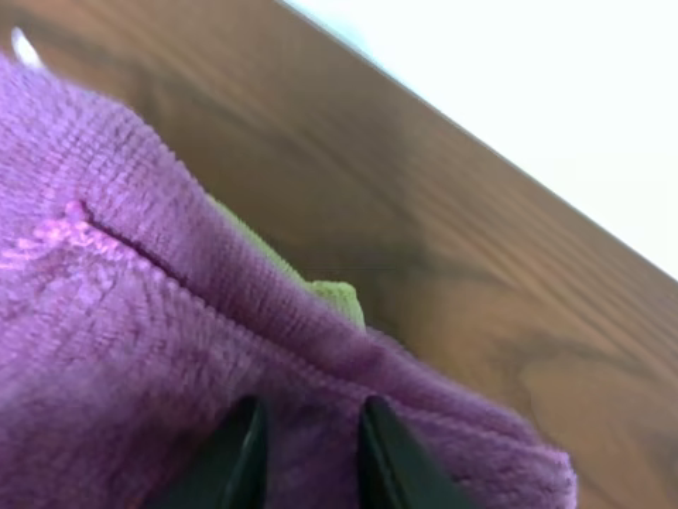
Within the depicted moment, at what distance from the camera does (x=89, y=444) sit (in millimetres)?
96

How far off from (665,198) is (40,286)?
0.306 meters

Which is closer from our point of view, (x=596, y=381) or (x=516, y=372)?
(x=516, y=372)

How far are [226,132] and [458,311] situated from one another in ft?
0.424

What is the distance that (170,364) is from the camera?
0.102 meters

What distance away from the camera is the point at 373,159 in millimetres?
214

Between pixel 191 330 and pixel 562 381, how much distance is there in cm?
19.8

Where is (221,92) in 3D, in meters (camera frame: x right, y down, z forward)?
(-0.049, -0.067, 0.188)

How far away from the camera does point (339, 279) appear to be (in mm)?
192

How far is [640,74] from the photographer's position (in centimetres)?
21.8

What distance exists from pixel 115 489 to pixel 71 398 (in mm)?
22

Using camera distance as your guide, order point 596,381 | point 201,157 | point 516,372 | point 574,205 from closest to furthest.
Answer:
point 201,157 → point 516,372 → point 596,381 → point 574,205

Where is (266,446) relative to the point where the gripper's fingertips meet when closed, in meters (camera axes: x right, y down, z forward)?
(-0.007, 0.003, -0.007)

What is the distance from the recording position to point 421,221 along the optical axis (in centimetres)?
21.7

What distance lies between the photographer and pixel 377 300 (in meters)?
0.197

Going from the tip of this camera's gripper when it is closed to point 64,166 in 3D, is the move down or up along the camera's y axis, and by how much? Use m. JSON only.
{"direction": "up", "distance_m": 0.055}

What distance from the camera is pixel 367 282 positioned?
7.76 inches

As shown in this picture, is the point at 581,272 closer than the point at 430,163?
No

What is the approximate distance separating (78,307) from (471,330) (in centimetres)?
16.8

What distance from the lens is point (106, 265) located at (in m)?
0.100

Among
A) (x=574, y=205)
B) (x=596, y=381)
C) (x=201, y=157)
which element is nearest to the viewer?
(x=201, y=157)

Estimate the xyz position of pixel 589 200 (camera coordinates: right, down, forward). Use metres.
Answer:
(0.144, -0.031, 0.274)

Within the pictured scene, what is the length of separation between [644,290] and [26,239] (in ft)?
1.005

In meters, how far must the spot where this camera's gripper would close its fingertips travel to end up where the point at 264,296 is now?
0.032

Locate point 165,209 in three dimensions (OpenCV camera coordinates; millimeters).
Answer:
(-42, -11, 108)

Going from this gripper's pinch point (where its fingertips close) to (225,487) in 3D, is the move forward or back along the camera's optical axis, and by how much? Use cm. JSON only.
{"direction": "back", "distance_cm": 3.6}
